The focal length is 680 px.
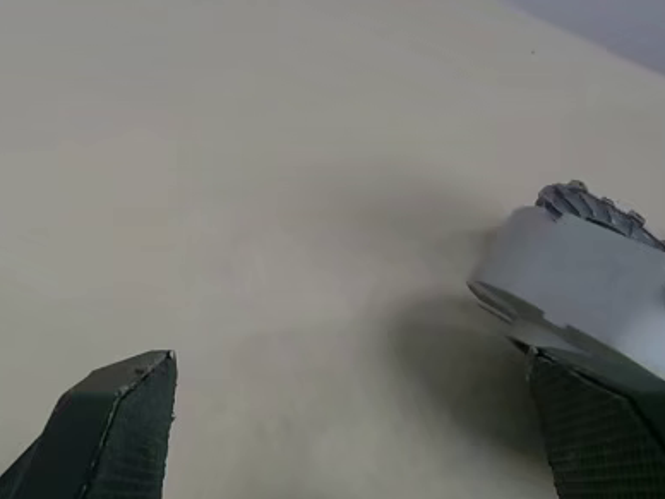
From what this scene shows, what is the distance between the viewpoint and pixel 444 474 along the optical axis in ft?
0.59

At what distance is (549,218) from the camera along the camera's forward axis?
0.606 feet

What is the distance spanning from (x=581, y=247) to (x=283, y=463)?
9.2cm

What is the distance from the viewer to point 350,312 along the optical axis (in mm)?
226

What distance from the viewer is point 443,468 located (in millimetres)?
181

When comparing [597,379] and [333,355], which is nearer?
[597,379]

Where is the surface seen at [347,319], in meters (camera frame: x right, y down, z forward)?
(0.005, 0.023, 0.222)

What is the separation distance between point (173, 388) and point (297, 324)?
0.12 metres

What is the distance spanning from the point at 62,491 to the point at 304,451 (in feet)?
0.38

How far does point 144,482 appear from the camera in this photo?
0.08m

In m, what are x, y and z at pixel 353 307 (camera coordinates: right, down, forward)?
(0.007, 0.020, 0.229)

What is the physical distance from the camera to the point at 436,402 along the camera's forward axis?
203 millimetres

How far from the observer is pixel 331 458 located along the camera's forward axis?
173 millimetres

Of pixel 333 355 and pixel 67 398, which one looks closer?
pixel 67 398

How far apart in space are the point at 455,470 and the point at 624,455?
11.1 centimetres

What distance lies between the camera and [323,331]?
0.703ft

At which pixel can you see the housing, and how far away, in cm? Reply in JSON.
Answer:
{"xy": [619, 300], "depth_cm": 16.2}
